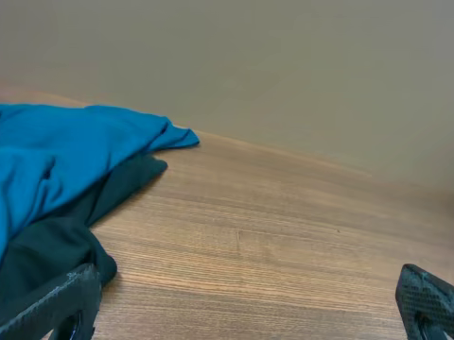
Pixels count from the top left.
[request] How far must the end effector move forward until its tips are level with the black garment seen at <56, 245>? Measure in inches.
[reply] 5 in
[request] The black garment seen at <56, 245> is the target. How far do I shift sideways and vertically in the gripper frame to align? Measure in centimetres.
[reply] left 16 cm; down 9 cm
